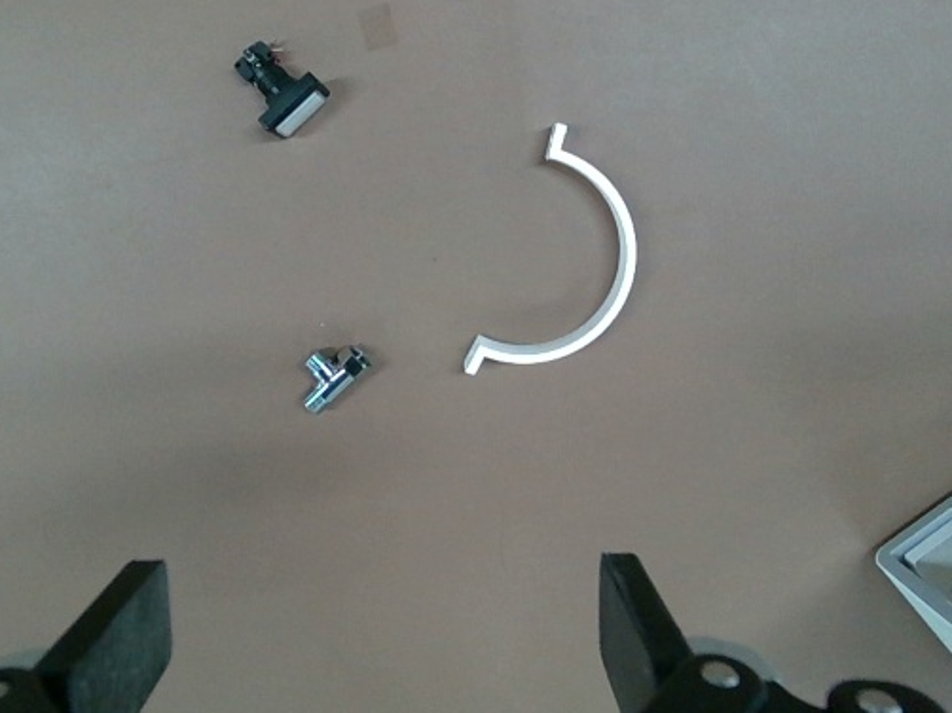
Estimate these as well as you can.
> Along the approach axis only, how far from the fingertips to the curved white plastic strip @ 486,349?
15.1 in
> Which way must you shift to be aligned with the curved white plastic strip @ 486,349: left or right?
right
